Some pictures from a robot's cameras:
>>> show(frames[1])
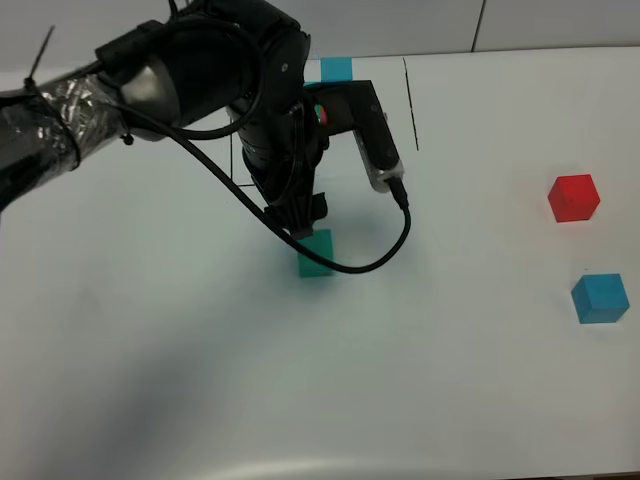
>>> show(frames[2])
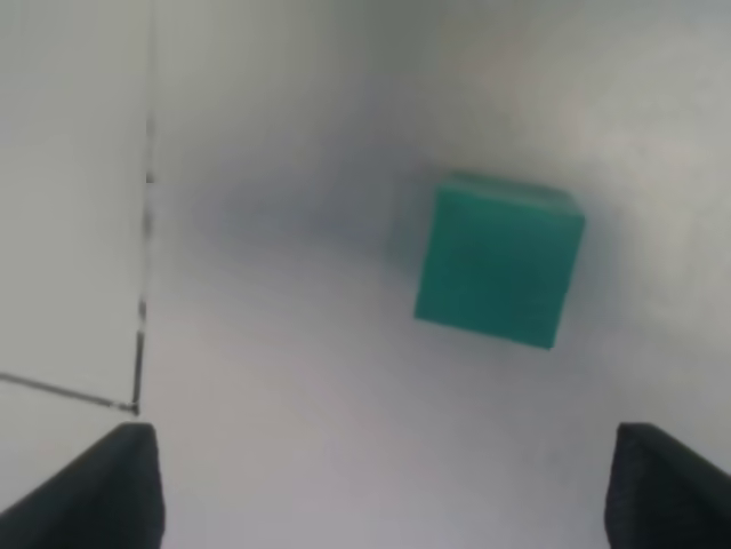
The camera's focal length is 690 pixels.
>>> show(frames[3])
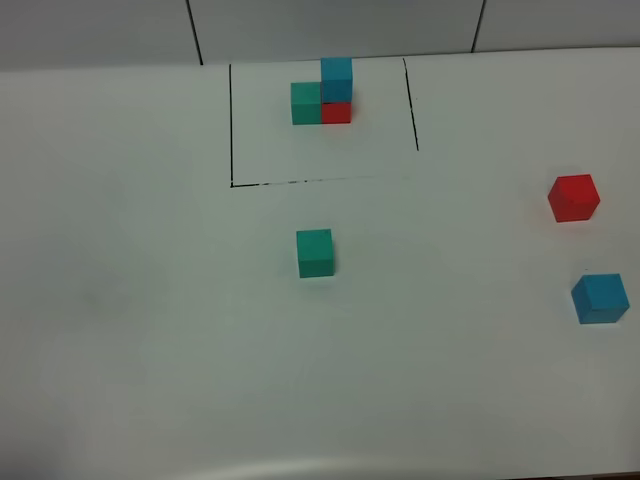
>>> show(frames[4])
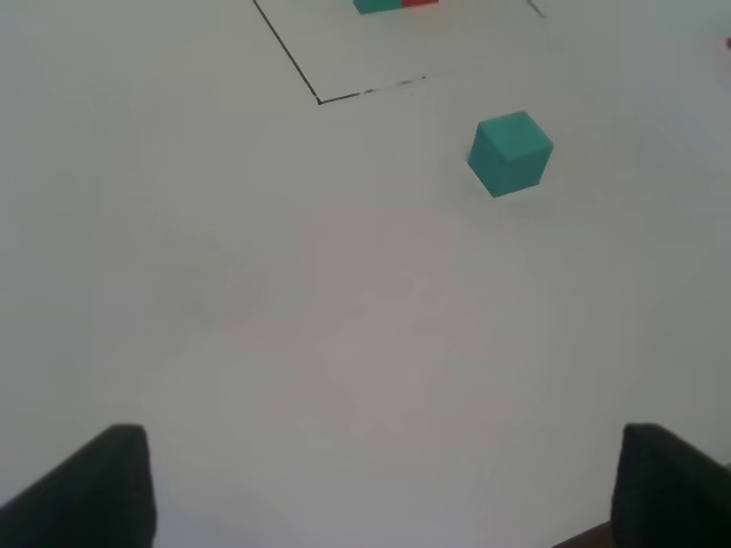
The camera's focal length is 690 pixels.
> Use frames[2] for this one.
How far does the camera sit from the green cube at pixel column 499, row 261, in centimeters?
19.0
